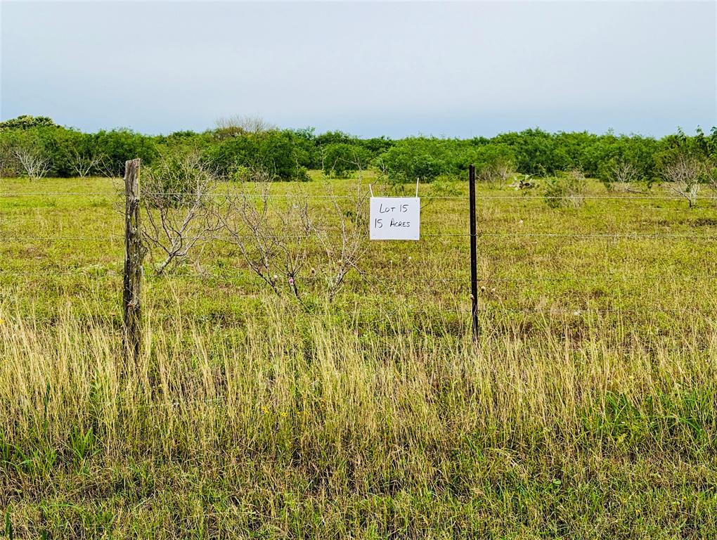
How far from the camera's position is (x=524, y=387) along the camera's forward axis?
371cm

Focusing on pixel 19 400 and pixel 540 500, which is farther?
pixel 19 400

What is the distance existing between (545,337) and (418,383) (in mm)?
2337

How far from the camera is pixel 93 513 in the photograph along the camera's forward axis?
9.39 feet

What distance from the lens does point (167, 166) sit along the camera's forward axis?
12336 mm

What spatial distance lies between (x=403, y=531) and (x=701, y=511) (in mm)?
1383

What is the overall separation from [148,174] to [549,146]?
97.5ft

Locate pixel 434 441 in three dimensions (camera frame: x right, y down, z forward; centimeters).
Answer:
(42, 94, 334)

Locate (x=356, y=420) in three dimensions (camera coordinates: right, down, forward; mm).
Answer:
(-14, 852, 3451)

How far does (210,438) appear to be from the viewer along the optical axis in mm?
3342

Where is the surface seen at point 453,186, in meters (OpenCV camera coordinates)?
(3.46, -3.02, 22.17)

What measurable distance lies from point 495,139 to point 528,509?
4377 cm

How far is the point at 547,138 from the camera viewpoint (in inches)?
1629

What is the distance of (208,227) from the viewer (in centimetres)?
915

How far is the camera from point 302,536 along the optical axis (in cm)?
273

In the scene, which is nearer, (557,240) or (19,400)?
(19,400)

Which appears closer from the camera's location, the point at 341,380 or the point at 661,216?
the point at 341,380

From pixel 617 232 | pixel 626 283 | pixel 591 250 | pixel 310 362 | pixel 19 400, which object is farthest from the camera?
pixel 617 232

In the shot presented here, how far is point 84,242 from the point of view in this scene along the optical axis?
37.0 ft

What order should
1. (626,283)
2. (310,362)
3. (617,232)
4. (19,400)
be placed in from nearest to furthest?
1. (19,400)
2. (310,362)
3. (626,283)
4. (617,232)

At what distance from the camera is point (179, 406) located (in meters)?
3.69

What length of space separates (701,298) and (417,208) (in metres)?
4.07

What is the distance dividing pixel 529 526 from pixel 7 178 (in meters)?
33.8
